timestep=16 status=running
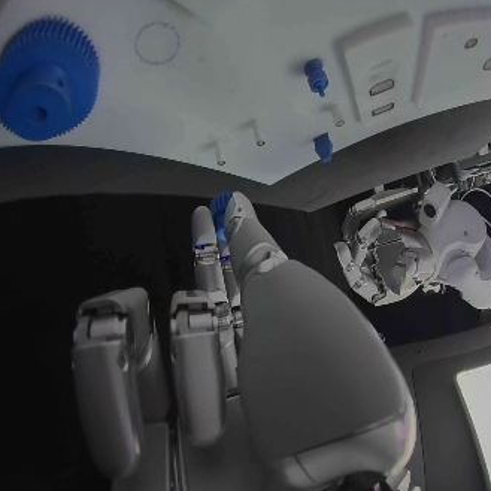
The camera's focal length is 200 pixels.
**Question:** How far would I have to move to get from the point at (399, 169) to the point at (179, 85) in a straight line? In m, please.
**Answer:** The distance is about 0.526 m.

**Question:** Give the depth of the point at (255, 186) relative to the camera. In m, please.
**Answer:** It's about 0.349 m away.

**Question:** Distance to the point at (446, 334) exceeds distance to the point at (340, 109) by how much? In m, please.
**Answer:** Something like 1.814 m.

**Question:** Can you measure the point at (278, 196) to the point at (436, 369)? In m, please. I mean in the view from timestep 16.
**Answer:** 2.947 m or so.

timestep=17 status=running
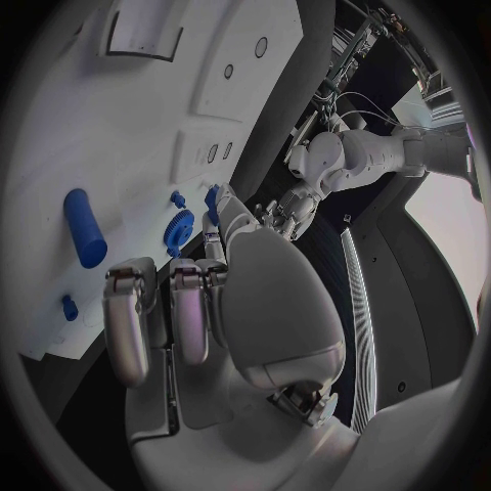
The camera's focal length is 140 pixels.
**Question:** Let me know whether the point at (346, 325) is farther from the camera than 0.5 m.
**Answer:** Yes

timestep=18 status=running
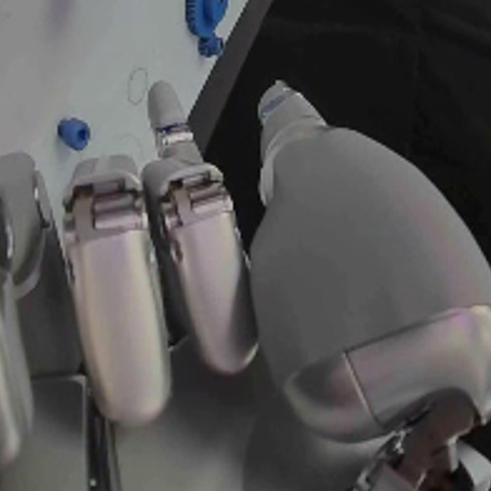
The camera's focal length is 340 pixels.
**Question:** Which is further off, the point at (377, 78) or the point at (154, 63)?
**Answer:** The point at (377, 78) sits farther back.

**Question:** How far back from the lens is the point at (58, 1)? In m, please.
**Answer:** 0.130 m, roughly.

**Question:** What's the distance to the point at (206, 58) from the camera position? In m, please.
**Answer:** It's about 0.324 m away.

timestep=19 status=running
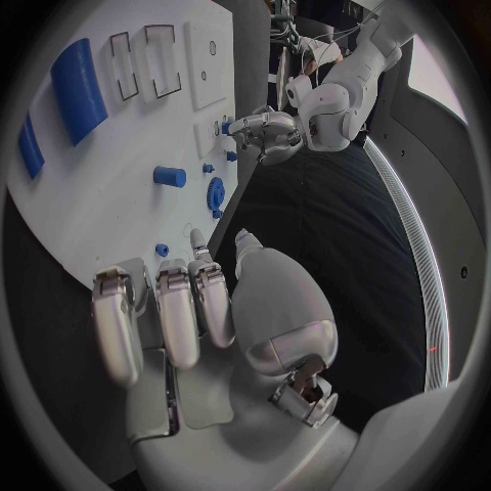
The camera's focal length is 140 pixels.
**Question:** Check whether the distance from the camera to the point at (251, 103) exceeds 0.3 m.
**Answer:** Yes

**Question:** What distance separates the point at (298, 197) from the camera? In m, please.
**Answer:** Close to 0.982 m.

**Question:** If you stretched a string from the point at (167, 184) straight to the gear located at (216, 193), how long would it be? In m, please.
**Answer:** 0.165 m or so.

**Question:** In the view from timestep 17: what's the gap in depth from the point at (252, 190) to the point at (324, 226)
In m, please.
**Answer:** The point at (324, 226) is 1.744 m farther back.

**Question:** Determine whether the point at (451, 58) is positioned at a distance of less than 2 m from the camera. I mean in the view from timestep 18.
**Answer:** Yes

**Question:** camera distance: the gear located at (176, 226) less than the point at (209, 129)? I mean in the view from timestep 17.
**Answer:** No

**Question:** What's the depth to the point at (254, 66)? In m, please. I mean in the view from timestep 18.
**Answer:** Approximately 0.768 m.

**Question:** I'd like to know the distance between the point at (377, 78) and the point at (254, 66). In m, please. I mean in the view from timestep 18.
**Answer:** I'd say 0.313 m.

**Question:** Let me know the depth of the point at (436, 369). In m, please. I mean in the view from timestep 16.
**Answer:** The depth is 1.592 m.

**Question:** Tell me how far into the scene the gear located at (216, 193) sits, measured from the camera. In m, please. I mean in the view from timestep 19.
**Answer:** Roughly 0.288 m from the viewpoint.

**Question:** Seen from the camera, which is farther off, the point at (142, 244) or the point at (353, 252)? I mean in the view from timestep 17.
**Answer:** Probably the point at (353, 252).

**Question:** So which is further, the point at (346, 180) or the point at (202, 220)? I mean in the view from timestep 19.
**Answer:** The more distant is the point at (346, 180).

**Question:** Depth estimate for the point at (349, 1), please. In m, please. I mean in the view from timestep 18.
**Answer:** The point at (349, 1) sits about 0.824 m away.

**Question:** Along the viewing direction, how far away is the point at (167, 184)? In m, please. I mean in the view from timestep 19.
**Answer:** About 0.129 m from the camera.

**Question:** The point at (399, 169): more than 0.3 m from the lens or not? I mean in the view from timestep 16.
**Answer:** Yes

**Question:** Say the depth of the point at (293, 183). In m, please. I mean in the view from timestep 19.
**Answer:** Depth: 1.069 m.

